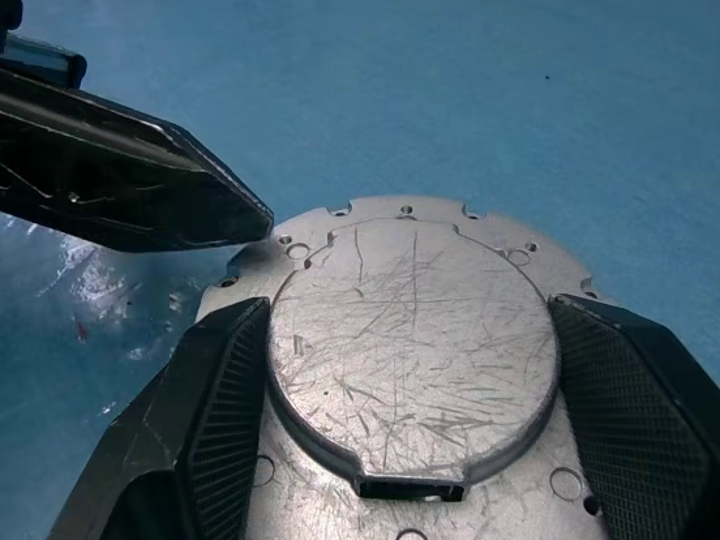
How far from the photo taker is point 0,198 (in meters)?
0.098

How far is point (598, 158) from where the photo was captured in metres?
0.211

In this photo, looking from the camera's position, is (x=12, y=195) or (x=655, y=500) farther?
(x=12, y=195)

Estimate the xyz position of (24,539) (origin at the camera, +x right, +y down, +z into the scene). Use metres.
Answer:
(-0.073, 0.059, 0.111)

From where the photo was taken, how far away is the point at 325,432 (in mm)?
83

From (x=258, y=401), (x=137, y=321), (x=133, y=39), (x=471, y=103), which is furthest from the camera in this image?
(x=133, y=39)

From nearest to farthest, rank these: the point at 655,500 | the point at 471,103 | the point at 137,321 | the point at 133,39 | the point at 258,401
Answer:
the point at 655,500 < the point at 258,401 < the point at 137,321 < the point at 471,103 < the point at 133,39

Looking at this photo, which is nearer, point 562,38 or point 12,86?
point 12,86

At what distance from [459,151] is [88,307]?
14.9 cm

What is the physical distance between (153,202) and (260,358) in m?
0.039

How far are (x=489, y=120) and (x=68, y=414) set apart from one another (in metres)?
0.194

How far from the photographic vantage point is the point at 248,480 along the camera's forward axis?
8.3 cm

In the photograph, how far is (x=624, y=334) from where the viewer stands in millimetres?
79

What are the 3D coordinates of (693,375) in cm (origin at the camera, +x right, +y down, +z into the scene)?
(4.6, 1.4, 7.1)

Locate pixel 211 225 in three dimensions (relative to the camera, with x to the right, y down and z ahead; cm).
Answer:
(-3.1, -0.9, 10.7)

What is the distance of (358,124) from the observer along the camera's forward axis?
222 mm

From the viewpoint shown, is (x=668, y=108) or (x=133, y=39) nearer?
(x=668, y=108)

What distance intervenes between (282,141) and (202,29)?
12.2 cm

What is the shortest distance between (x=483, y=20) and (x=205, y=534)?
307 mm

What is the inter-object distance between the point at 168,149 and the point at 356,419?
0.062 metres

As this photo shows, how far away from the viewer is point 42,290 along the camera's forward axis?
157mm

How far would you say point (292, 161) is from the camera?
0.204 meters

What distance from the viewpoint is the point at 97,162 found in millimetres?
95
